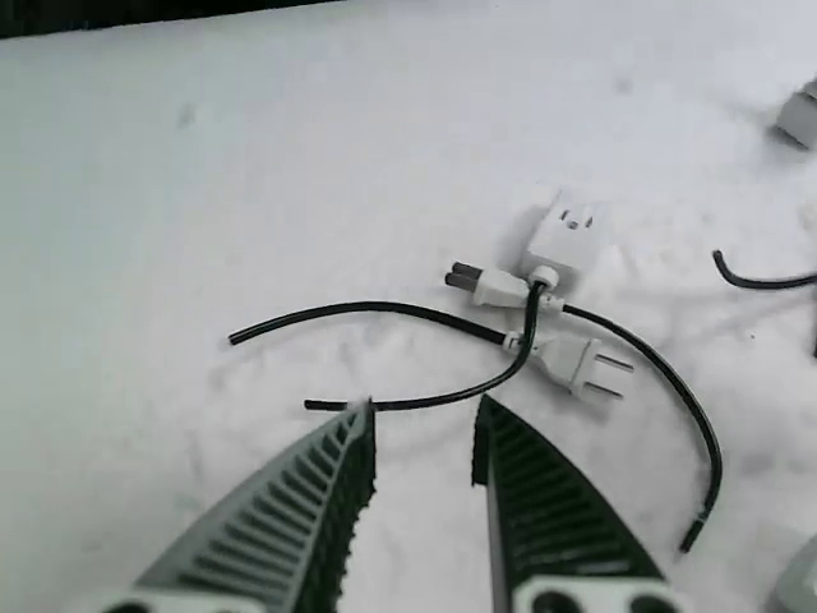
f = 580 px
(1) How wide must the gripper open to fit around the plug @ (577, 363)? Tell me briefly.
Solution: My estimate is 2.2 centimeters.
(2) Need depth of the plug @ (577, 363) from the camera. Tell me briefly.
Solution: The depth is 21.4 centimeters.
(3) Need to know how long the plug @ (577, 363) is before moving on. Tell me briefly.
Solution: 3.5 centimeters.
